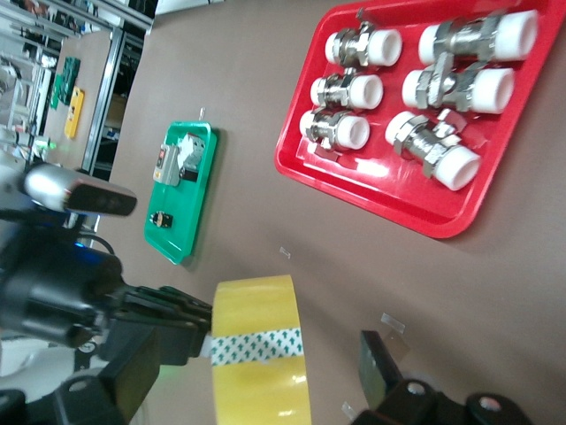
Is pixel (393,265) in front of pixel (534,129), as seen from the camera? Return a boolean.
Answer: false
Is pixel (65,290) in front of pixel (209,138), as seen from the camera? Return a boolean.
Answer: true
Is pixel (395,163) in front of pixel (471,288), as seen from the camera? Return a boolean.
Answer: false
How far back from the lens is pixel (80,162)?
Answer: 73.6in
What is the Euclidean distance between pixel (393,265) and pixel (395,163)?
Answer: 4.9in
